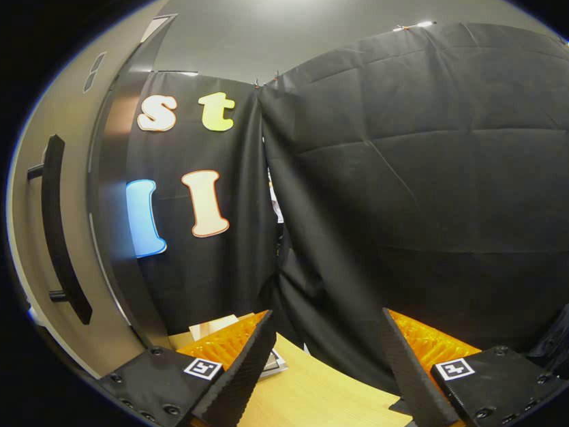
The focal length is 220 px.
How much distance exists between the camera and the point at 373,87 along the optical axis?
0.554m

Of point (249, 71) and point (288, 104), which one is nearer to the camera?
point (288, 104)

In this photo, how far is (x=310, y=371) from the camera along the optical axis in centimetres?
45.9

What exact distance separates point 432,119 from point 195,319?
1.142 metres

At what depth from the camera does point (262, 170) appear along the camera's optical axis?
1082 millimetres

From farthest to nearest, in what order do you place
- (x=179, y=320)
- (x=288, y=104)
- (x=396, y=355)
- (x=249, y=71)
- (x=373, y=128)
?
(x=249, y=71)
(x=288, y=104)
(x=179, y=320)
(x=373, y=128)
(x=396, y=355)

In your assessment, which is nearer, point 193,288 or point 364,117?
point 364,117

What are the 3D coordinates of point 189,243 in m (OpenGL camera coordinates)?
(-0.386, -0.130, -0.806)

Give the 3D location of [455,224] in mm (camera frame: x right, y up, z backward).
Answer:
(425, -28, -418)

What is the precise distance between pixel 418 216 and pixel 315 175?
1.321ft

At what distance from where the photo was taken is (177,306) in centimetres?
70.8

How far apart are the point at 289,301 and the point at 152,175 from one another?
88.6cm

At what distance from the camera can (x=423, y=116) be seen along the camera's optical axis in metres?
0.447

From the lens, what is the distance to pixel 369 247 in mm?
639

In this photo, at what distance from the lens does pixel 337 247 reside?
2.458ft

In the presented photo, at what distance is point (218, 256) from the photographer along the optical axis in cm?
88.8

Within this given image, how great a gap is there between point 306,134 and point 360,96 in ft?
0.879
